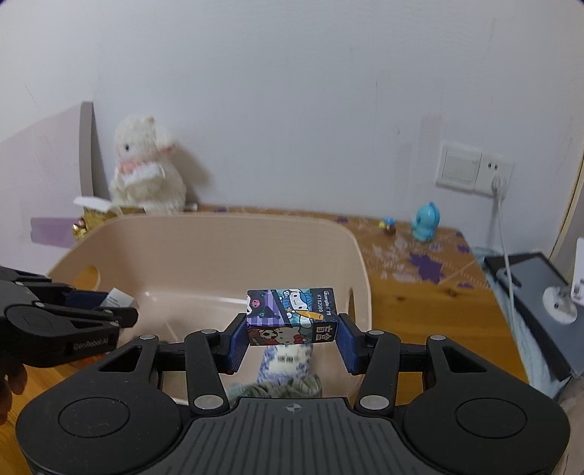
range to the point at (x=72, y=329) - 11.2 centimetres
the point at (x=164, y=201) distance to camera - 49.1 centimetres
the point at (x=285, y=258) distance from viewpoint - 29.9 centimetres
estimated depth of the point at (x=459, y=229) - 51.7 centimetres
the point at (x=123, y=44) z-depth - 42.3 centimetres
the point at (x=469, y=367) z-depth - 6.7 centimetres
